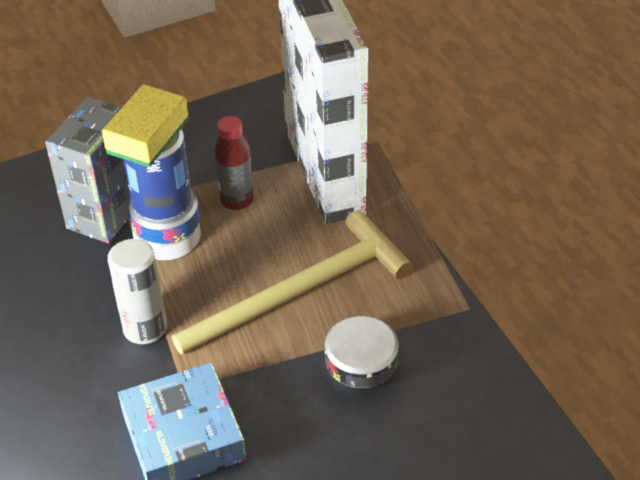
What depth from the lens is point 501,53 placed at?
297.4cm

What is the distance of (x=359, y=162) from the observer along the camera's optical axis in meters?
1.532

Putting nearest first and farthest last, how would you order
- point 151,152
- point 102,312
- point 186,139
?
point 151,152 → point 102,312 → point 186,139

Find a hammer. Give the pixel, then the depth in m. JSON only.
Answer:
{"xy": [302, 282], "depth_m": 1.497}

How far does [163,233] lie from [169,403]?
0.245 metres

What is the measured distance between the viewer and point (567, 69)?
2.927m

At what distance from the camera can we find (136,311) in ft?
4.646

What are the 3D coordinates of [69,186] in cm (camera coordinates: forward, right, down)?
(153.0, -31.2, -6.7)

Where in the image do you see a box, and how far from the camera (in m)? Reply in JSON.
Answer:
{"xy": [326, 102], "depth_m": 1.445}

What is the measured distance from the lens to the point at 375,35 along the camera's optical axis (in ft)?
9.944

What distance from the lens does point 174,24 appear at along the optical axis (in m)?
3.077

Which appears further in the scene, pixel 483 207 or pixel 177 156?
pixel 483 207

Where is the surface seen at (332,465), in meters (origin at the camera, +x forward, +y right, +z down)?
(1.345, 0.014, 0.247)

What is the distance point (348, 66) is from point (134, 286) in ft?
1.153

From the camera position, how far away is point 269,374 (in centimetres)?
143.1

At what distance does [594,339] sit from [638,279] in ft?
0.619

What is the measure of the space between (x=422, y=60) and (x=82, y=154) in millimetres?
1616

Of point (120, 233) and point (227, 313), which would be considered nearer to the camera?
point (227, 313)

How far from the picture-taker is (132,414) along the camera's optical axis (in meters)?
1.345
